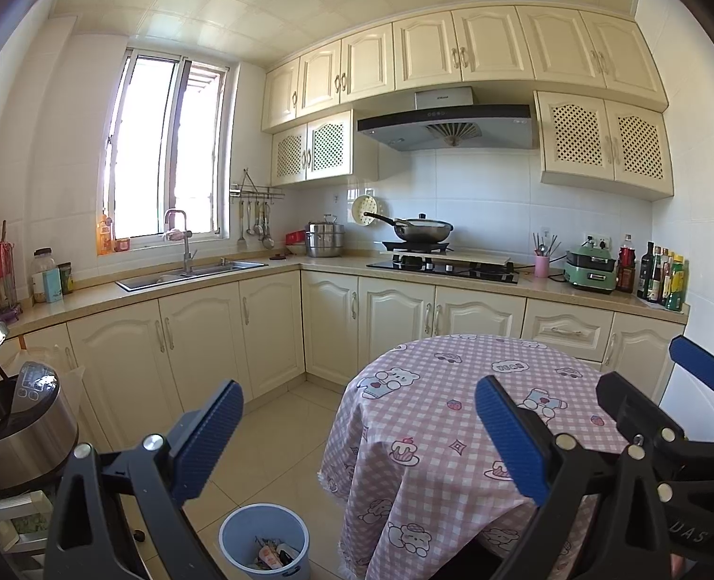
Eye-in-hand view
1. Which is farther from the spot the photo was taken from, the surface at 462,212 or the surface at 386,228?
the surface at 386,228
2. ok so the surface at 399,94 and the surface at 317,194, which one is further away from the camera in this shot
the surface at 317,194
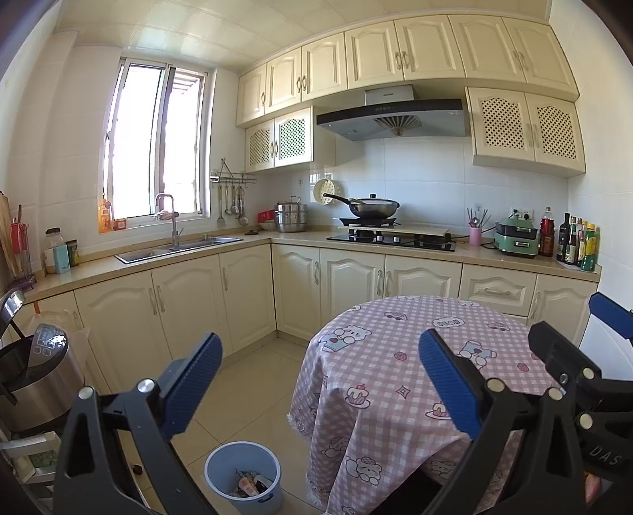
3. Which is farther from the spot the photo was taken from, the round table at 397,357 or the light blue trash bin at 242,443?
the light blue trash bin
4. ok so the surface at 289,76 and the surface at 355,402, which one is further away from the camera in this shot
the surface at 289,76
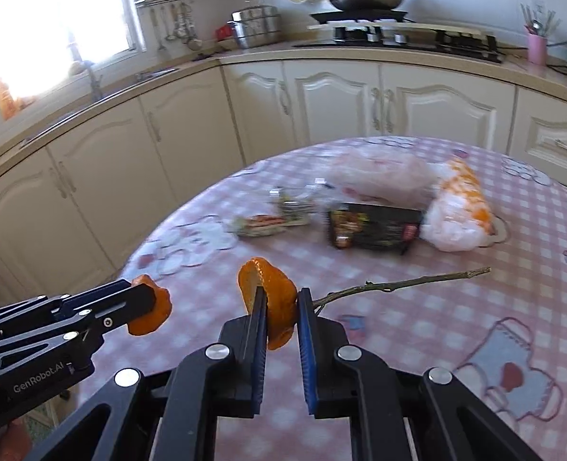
5. Which is farther from the spot the photo was taken from, the surface at 153,16 or the surface at 192,339?
the surface at 153,16
6. ok so the surface at 128,48 and the surface at 407,0, which one is further away from the camera in this shot
the surface at 128,48
